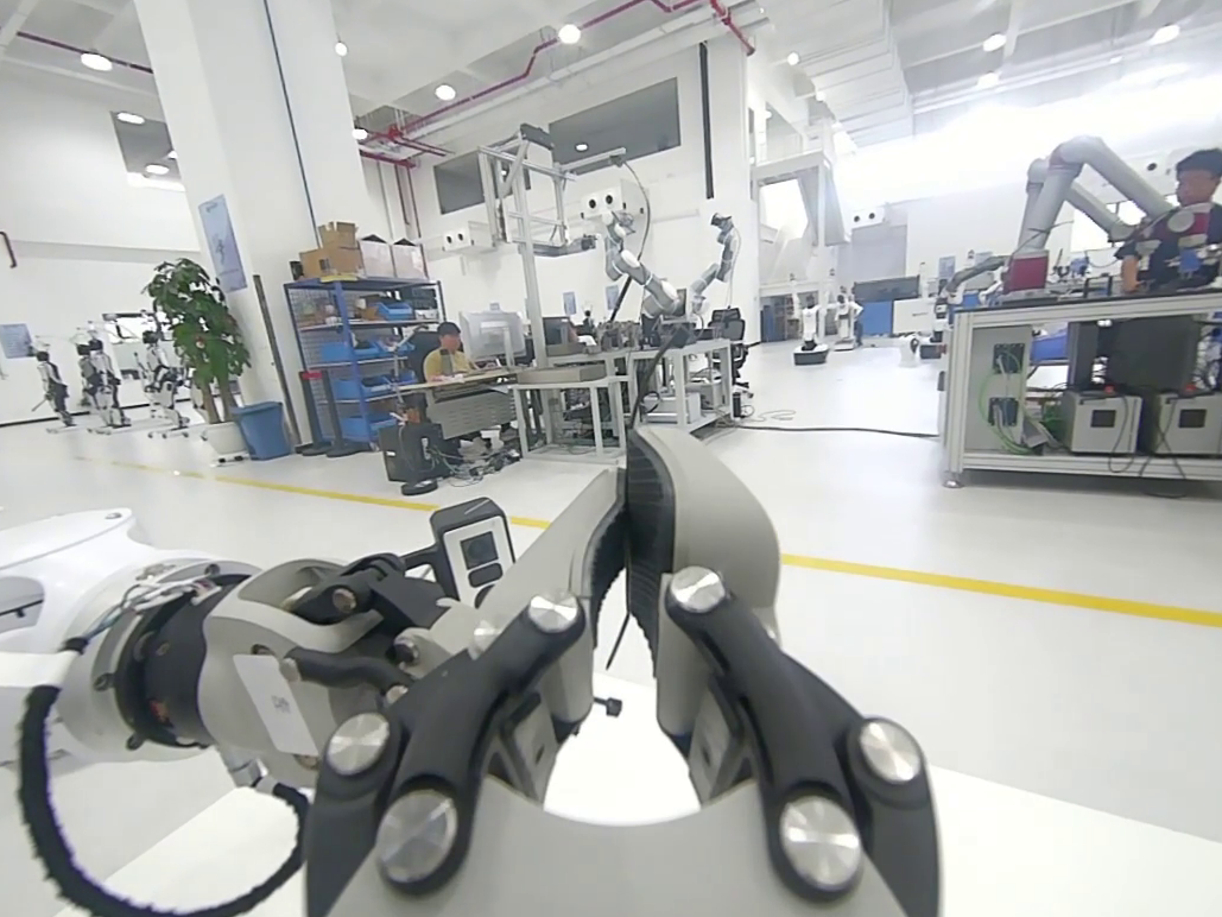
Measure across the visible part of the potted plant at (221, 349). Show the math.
Real span ≈ 47.1 cm
Opposite edges: (184, 364), (242, 341)
Span in the image = sqrt((242 - 184)^2 + (364 - 341)^2) = 62 px
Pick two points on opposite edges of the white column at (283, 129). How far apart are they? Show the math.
Real span ≈ 129.2 cm
Opposite edges: (177, 158), (351, 111)
Span in the image = sqrt((351 - 177)^2 + (158 - 111)^2) = 180 px
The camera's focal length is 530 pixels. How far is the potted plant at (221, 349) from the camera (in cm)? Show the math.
Depth = focal length * real span / span in the image = 530 * 47.1 / 62 = 402.6 cm
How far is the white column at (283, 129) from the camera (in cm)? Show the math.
Depth = focal length * real span / span in the image = 530 * 129.2 / 180 = 380.4 cm
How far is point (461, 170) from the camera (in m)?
6.828
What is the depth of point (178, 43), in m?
3.620
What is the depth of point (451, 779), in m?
0.062
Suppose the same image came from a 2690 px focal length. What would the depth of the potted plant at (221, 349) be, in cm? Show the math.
Depth = focal length * real span / span in the image = 2690 * 47.1 / 62 = 2043.5 cm
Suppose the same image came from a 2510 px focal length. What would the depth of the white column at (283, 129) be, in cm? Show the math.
Depth = focal length * real span / span in the image = 2510 * 129.2 / 180 = 1801.6 cm
